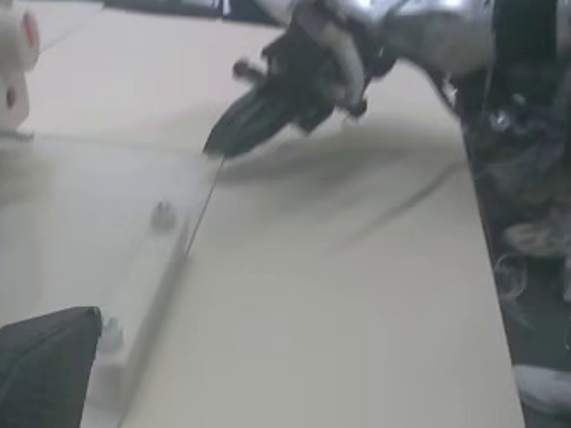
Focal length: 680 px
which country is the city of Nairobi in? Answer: Nairobi is in Kenya.
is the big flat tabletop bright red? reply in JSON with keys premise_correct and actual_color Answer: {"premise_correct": false, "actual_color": "off-white"}
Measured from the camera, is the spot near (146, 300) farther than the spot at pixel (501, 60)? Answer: No
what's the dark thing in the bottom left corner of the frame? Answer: a black gripper finger
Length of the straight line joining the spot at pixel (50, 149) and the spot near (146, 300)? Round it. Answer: Looks like 7 inches.
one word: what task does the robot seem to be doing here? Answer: Manipulation
